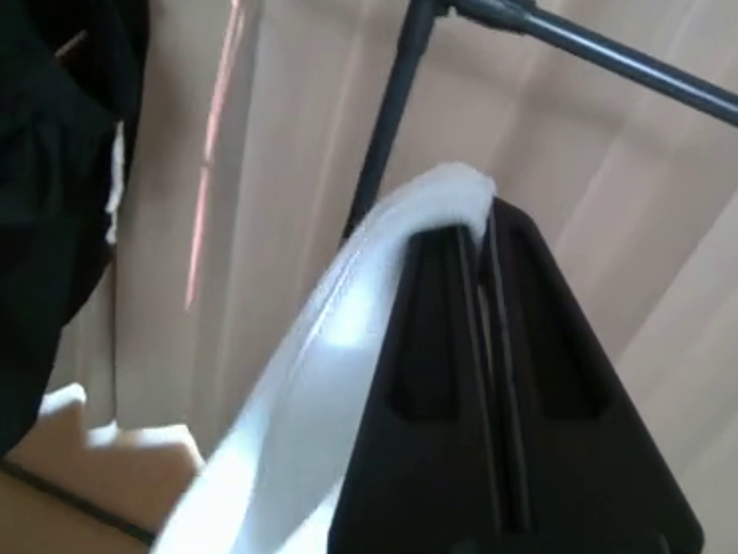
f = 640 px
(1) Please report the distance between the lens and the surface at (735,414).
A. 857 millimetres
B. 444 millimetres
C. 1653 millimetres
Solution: A
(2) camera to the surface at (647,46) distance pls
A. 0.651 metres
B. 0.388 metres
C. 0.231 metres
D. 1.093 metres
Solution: A
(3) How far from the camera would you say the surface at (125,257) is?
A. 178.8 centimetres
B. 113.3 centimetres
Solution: B
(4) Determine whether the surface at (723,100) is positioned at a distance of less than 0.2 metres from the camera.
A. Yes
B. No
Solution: B
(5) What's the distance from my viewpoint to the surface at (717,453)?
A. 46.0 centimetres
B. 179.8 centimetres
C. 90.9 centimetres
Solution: C
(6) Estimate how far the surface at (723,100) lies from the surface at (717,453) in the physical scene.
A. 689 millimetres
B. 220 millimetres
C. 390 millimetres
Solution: A
